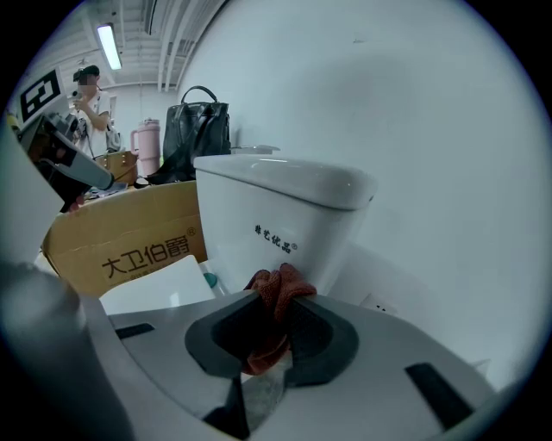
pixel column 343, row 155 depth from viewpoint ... 233 millimeters
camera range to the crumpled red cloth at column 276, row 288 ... 96 millimeters
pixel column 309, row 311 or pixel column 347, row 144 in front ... pixel column 309, row 311
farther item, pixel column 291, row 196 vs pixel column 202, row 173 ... pixel column 202, row 173
